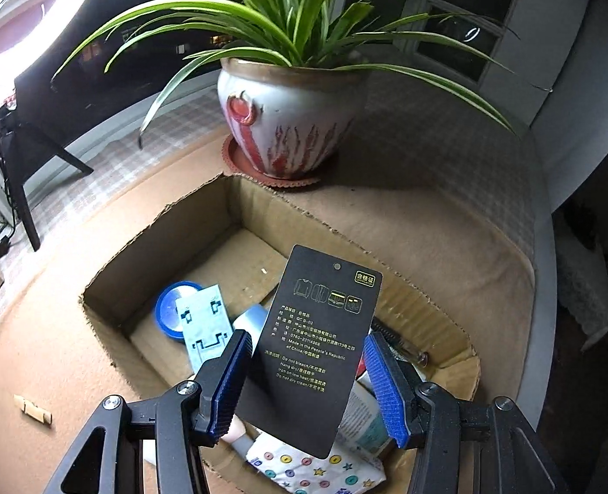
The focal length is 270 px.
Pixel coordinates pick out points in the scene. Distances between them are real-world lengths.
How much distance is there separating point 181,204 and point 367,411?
0.679 feet

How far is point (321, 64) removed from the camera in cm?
21.0

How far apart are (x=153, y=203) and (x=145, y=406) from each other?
26.4 cm

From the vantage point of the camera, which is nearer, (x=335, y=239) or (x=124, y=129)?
(x=335, y=239)

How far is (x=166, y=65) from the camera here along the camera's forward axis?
385 millimetres

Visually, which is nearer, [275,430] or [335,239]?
[275,430]

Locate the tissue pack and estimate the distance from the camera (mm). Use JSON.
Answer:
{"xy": [320, 472], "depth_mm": 116}

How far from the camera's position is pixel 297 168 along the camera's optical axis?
0.289m

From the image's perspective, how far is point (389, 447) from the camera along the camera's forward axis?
0.159m

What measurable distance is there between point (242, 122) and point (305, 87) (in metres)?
0.069

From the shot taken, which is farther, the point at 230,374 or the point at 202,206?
the point at 202,206

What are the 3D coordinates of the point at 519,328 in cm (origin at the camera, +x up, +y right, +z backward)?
(-9.6, 26.8, -24.1)

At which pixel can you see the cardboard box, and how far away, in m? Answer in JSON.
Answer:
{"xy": [164, 246], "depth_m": 0.201}

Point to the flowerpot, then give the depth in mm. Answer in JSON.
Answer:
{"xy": [285, 116], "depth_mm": 213}

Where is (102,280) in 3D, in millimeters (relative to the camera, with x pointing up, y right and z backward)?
(-22, -150, -158)

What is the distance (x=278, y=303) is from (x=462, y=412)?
0.089 m

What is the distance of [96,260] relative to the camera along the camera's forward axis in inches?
8.83

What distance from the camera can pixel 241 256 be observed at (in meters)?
0.242

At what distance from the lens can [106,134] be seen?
34.7 cm

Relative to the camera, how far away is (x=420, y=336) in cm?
19.4
